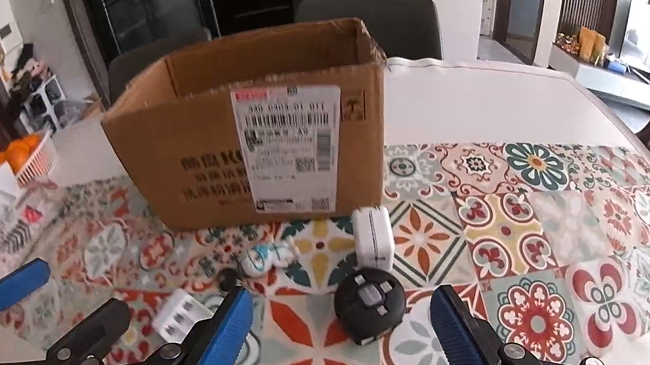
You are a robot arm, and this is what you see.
Between the open cardboard box at column 258, row 148 and the white plug cube at column 373, row 239, which is tinier in actual size? Return JSON.
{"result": "white plug cube"}
What horizontal direction, left or right, takes the white battery charger to the round black adapter in this picture? Return JSON.
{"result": "right"}
The round black adapter stays where it is. Does the open cardboard box at column 258, row 148 need to move up or down in the image to get there? Return JSON.
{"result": "down"}
Toward the round black adapter at column 369, row 305, how far does the white plug cube at column 373, row 239 need to go in each camera direction: left/right, up/down, forward/back? Use cm. Use signs: + is right and up and forward. Return JSON.
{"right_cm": -0.4, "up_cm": -4.6, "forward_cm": -1.7}
